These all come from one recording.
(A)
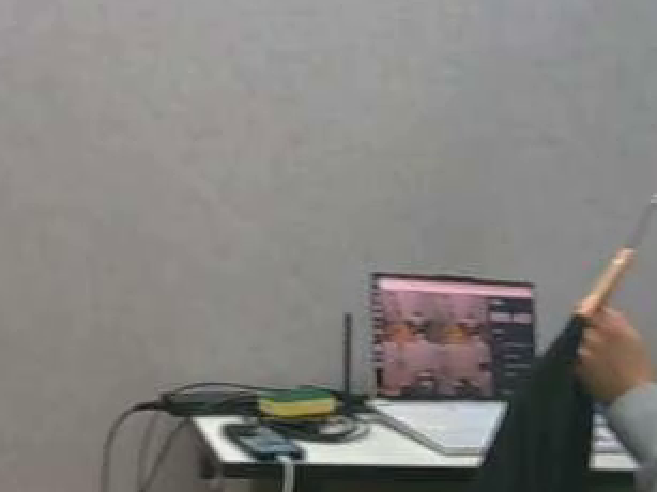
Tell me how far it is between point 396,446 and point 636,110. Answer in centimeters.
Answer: 99 cm.
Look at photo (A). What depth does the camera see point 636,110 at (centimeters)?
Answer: 188 cm.
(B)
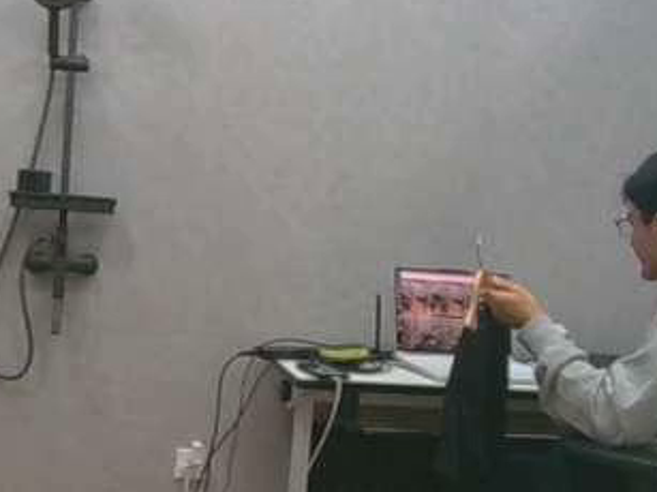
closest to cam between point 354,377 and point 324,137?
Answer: Point 354,377.
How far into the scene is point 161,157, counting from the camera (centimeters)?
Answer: 230 cm.
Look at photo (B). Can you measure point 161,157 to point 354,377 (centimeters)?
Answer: 83 cm.
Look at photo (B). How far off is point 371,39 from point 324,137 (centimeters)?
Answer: 30 cm.
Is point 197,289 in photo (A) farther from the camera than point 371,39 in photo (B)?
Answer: Nope.
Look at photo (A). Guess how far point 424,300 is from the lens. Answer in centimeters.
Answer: 154 cm.
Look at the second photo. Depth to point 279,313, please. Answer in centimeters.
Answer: 239 cm.
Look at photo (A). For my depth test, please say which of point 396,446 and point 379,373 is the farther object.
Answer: Point 379,373.
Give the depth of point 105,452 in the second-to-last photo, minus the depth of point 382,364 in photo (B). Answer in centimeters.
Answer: -55 cm.
